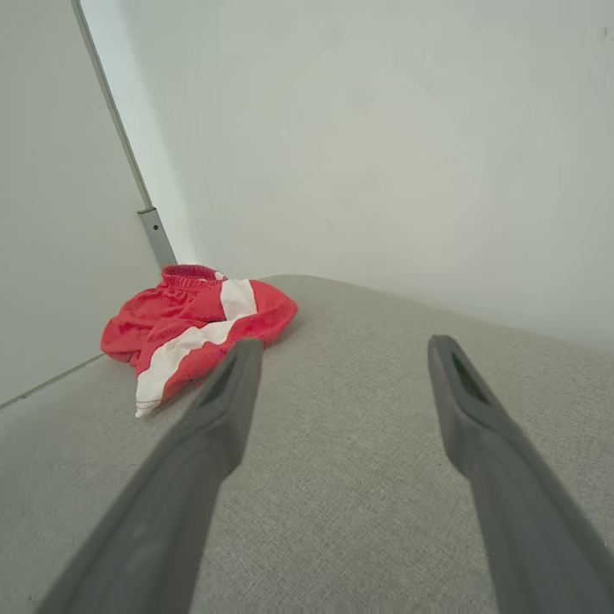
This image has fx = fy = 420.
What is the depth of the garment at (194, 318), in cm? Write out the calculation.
True size ≈ 17.1 cm
Edge pixels: (120, 361), (260, 281)
Apparent size = √((260 − 120)² + (361 − 281)²) = 161 px
Depth = focal length × true size ÷ apparent size = 420 × 17.1 ÷ 161 = 44.6 cm
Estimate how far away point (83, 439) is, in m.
0.344
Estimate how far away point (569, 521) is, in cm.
6.2
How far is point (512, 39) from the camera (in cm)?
42.7
